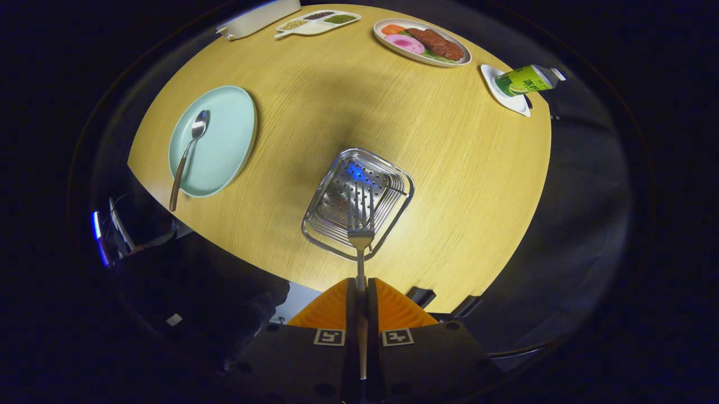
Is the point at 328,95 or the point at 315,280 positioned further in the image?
the point at 315,280

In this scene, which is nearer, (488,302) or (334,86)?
(334,86)

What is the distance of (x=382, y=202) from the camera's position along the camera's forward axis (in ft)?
0.84

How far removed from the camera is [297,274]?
11.18 inches

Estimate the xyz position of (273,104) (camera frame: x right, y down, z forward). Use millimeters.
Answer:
(-141, -189, 216)

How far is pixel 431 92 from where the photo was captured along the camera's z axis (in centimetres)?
22.8

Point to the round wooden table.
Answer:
(449, 185)

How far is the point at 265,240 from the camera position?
26.7 cm

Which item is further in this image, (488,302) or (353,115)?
(488,302)

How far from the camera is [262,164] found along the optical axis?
239 mm

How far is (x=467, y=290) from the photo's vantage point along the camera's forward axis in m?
0.32

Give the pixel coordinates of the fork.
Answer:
(360,224)

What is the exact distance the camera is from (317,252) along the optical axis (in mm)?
275

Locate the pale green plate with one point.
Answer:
(216, 142)

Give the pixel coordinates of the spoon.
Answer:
(199,125)

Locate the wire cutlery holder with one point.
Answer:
[359,197]

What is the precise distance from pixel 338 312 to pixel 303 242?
7.80 inches

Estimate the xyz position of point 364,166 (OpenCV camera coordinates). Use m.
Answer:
(0.000, -0.066, 0.241)

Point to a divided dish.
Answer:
(317, 22)

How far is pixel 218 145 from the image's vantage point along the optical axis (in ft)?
0.71

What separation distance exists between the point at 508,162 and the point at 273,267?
0.49 metres

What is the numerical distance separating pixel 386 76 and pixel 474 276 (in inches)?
18.15

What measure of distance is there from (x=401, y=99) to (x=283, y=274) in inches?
15.13
